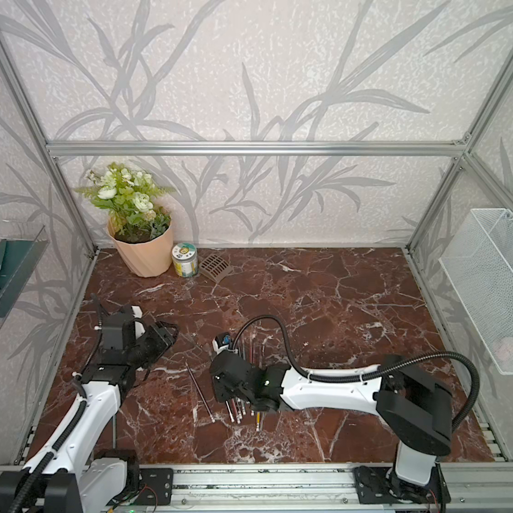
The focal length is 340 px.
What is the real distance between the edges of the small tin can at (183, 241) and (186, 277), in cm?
11.9
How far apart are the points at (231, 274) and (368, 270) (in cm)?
47.9
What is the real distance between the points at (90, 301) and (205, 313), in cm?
37.8
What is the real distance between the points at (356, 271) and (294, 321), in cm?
31.0
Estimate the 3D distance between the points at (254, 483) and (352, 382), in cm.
42.4
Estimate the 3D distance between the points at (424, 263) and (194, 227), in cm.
84.2
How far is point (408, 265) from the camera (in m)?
1.187
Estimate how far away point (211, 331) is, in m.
1.018
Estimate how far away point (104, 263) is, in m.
1.191
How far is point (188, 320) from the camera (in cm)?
103.6
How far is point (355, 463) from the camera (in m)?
0.790
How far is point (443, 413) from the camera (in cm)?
47.7
